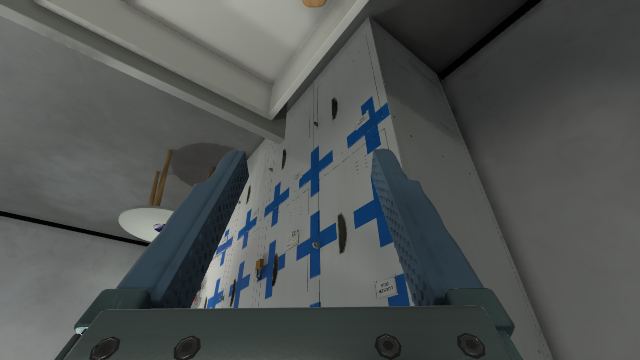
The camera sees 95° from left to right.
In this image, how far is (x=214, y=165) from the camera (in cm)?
175.6

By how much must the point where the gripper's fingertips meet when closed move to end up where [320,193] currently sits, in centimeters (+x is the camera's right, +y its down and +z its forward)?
(0.7, 5.1, 73.5)

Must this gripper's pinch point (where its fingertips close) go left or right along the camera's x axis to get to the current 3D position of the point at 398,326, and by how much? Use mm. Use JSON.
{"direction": "right", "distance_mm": 21}

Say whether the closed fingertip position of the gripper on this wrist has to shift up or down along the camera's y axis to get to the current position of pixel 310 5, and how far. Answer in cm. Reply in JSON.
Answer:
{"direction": "up", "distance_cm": 24.0}

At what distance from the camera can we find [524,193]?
2.727 ft

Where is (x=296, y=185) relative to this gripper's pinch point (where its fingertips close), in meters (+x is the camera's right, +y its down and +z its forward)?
(-0.079, 0.030, 0.892)

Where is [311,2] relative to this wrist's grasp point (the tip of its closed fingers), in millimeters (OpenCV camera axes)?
(-6, -243, 248)

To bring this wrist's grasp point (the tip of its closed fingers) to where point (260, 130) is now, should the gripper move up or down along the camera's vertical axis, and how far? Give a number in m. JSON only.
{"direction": "up", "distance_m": 0.078}

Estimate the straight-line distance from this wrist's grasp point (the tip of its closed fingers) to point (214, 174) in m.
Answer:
0.053

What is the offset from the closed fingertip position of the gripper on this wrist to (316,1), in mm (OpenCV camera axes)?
(1, -244, 247)

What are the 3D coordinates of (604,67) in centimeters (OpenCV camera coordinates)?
(75.7, -29.9, 77.9)

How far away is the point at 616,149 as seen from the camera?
70.0 cm

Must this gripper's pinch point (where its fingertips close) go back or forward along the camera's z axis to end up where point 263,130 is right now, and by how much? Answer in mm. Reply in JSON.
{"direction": "forward", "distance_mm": 349}

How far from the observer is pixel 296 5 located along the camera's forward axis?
451mm

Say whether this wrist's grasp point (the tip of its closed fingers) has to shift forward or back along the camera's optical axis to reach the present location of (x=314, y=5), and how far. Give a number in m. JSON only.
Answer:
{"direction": "forward", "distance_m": 0.252}

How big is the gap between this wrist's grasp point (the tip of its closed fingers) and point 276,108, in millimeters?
372

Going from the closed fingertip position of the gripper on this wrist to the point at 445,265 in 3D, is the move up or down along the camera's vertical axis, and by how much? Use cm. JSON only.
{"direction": "down", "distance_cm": 3.4}

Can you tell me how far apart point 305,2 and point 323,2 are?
0.084 feet
